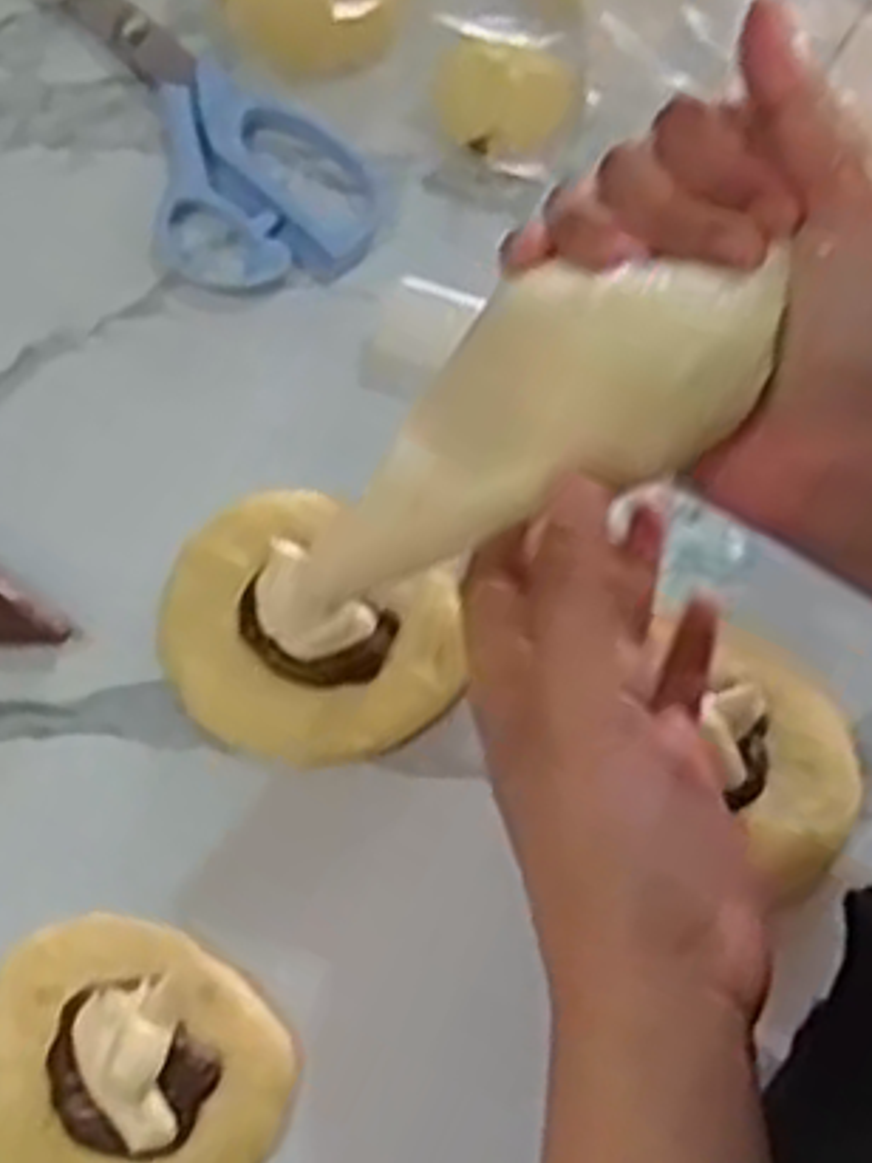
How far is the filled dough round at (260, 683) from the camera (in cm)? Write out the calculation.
Opposite edges: (156, 630), (461, 630)
Physical size ≈ 8.9 cm
Size in pixels = 461 − 156 = 305 px
Focal length ≈ 1730 px
Distance from the camera = focal length × physical size / size in pixels = 1730 × 8.9 / 305 = 50.5 cm
